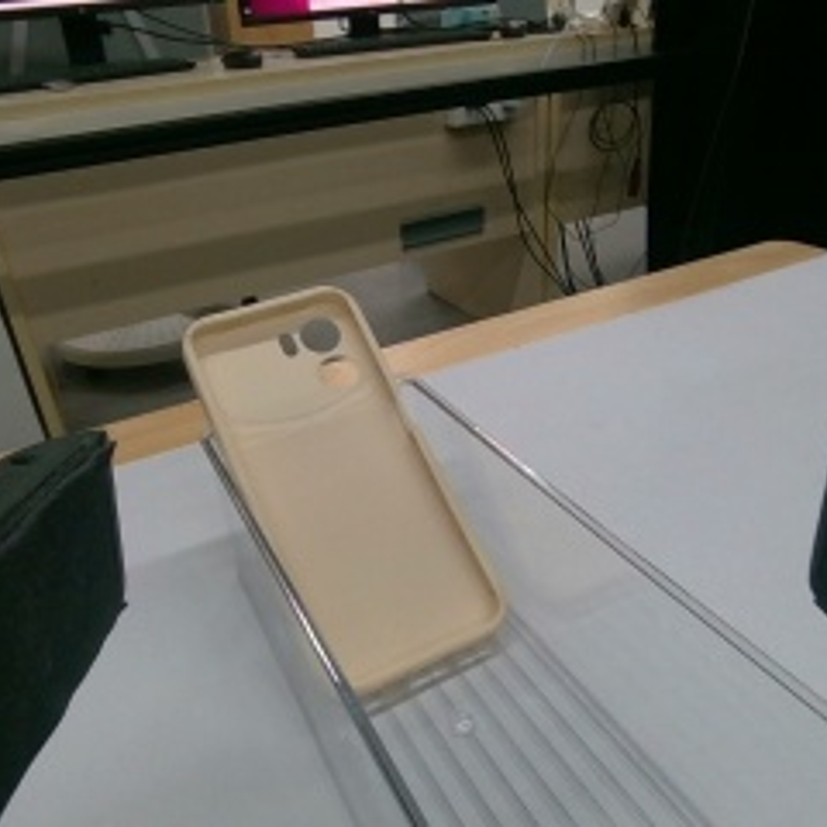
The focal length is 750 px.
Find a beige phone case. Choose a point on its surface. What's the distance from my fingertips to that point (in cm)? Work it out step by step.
Where the fingertips would meet: at (448, 462), depth ≈ 11.4 cm
Beige phone case: at (329, 463), depth ≈ 31.3 cm
Ahead = object depth - fingertip depth = 31.3 - 11.4 = 19.9 cm
Right of the fingertips ≈ -3.3 cm
Down from the fingertips ≈ 1.4 cm
Total distance = √(ahead² + right² + down²) = √(19.9² + (-3.3)² + 1.4²) = 20.2 cm
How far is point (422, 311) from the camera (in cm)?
225.2
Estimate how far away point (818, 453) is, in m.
0.39
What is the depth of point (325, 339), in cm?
33.9
